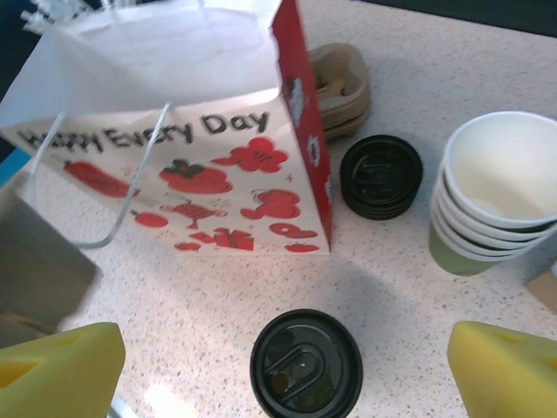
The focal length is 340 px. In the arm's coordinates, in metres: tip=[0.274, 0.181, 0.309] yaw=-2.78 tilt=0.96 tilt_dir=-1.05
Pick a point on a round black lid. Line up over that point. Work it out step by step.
Round black lid: at (306, 372)
Going straight down, the gripper lands at: (339, 370)
Error right in the picture ≈ -0.025 m
Error up in the picture ≈ 0.000 m
Picture right, in the arm's axes = (cos(yaw), sin(yaw)) = (cos(-2.78), sin(-2.78)) = (-0.935, -0.354)
Picture up, in the arm's axes = (-sin(yaw), cos(yaw)) = (0.354, -0.935)
Move = error right × picture right + error up × picture up = -0.025 × (-0.935, -0.354) + 0.000 × (0.354, -0.935) = (0.023, 0.009) m
New position = tip + move = (0.274, 0.181) + (0.023, 0.009) = (0.297, 0.190) m
Distance to move = √(0.023² + 0.009²) = 0.025 m
Lined up before the move (within 0.02 m)? 0.025 ≥ 0.02, so no
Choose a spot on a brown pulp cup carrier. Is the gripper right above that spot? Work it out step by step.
Brown pulp cup carrier: at (341, 71)
Going straight down, the gripper lands at: (339, 370)
Error right in the picture ≈ 0.029 m
Error up in the picture ≈ 0.354 m
Picture right, in the arm's axes = (cos(yaw), sin(yaw)) = (cos(-2.78), sin(-2.78)) = (-0.935, -0.354)
Picture up, in the arm's axes = (-sin(yaw), cos(yaw)) = (0.354, -0.935)
Move = error right × picture right + error up × picture up = 0.029 × (-0.935, -0.354) + 0.354 × (0.354, -0.935) = (0.098, -0.341) m
New position = tip + move = (0.274, 0.181) + (0.098, -0.341) = (0.372, -0.160) m
Distance to move = √(0.098² + (-0.341)²) = 0.355 m
Lined up (within 0.02 m)? 0.355 ≥ 0.02, so no
